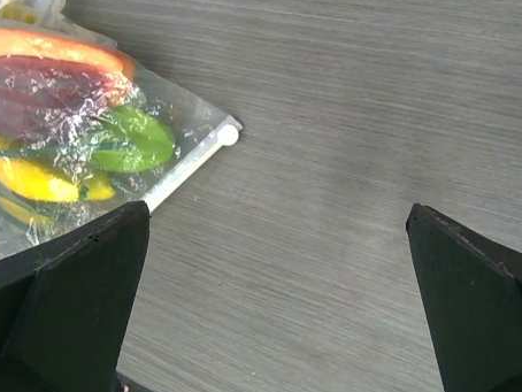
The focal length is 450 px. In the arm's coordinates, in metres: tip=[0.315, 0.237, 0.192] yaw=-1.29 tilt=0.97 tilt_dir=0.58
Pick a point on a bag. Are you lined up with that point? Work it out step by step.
Bag: pixel (46, 129)
Spot straight below the gripper: (380, 196)
Gap right in the picture ~ -0.234 m
Gap up in the picture ~ 0.048 m
Picture right, in the arm's axes = (cos(yaw), sin(yaw)) = (cos(-1.29), sin(-1.29)) = (0.277, -0.961)
Picture up, in the arm's axes = (-sin(yaw), cos(yaw)) = (0.961, 0.277)
Move = gap right * picture right + gap up * picture up = -0.234 * (0.277, -0.961) + 0.048 * (0.961, 0.277) = (-0.019, 0.238) m
Goal = tip + move = (0.315, 0.237) + (-0.019, 0.238) = (0.296, 0.475) m
Length of the move = sqrt((-0.019)**2 + 0.238**2) = 0.239 m
Lined up (within 0.02 m)? 0.239 >= 0.02, so no
